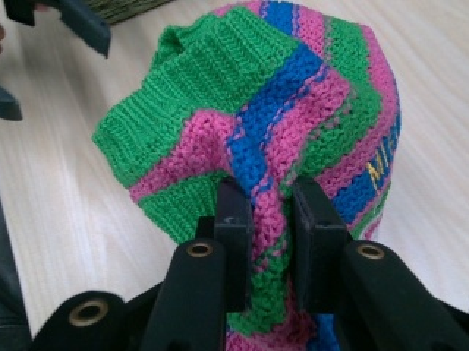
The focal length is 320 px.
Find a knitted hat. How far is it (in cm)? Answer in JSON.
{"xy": [263, 104], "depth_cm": 10.3}
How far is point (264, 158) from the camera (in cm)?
9.4
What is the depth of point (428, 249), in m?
0.22
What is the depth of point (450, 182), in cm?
23.1
